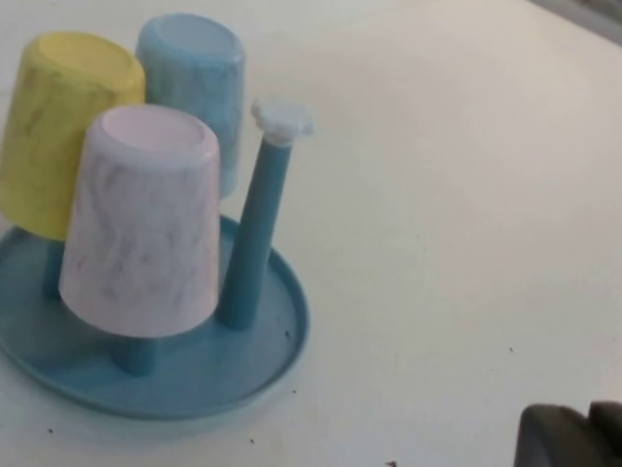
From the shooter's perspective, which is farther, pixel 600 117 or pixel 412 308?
pixel 600 117

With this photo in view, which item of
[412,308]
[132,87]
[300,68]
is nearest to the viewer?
[132,87]

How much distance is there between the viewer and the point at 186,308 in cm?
38.6

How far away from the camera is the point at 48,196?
0.42 meters

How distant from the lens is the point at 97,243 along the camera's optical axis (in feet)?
1.20

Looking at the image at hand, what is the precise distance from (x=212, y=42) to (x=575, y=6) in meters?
0.86

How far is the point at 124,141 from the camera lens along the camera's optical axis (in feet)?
1.16

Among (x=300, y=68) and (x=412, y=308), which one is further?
(x=300, y=68)

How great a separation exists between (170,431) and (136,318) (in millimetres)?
77

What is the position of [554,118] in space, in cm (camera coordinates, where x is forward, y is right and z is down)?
(87.7, 25.1, -11.9)

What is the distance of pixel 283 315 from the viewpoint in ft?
1.69

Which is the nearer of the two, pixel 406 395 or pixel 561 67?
pixel 406 395

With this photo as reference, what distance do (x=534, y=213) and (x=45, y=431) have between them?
0.45 m

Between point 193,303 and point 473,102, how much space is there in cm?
54.4

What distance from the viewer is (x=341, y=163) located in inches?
27.13

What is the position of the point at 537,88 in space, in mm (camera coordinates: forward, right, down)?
(932, 248, -159)

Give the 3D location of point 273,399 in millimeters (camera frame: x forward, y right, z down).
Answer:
(459, -21, 94)

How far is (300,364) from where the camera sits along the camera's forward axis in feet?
1.60

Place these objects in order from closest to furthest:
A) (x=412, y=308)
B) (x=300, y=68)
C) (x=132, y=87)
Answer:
1. (x=132, y=87)
2. (x=412, y=308)
3. (x=300, y=68)

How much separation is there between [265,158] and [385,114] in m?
0.38

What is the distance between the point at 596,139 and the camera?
2.829 ft

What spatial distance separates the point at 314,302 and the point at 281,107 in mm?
157

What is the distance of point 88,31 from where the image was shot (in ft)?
2.23
